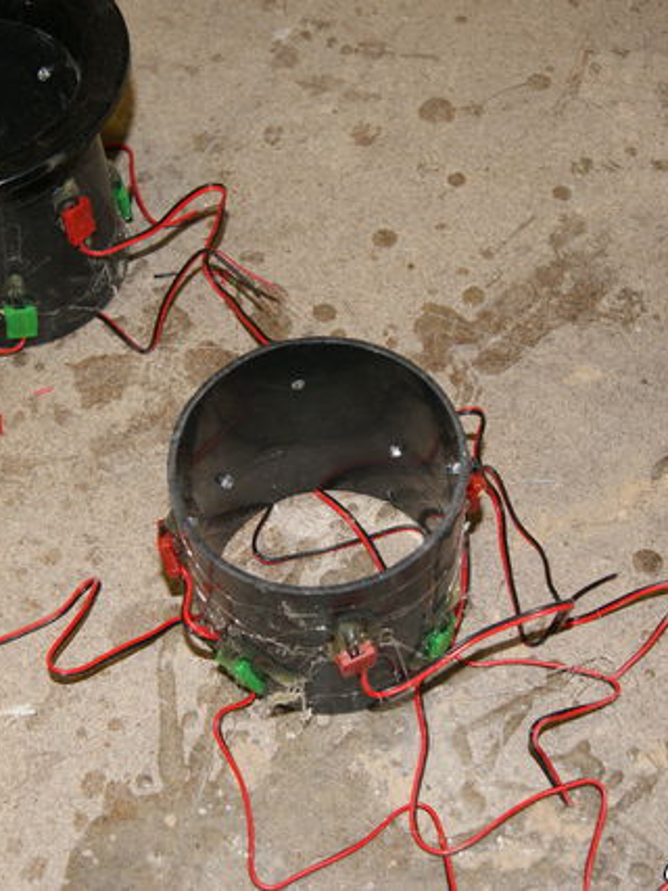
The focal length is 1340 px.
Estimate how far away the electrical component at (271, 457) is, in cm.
50.3
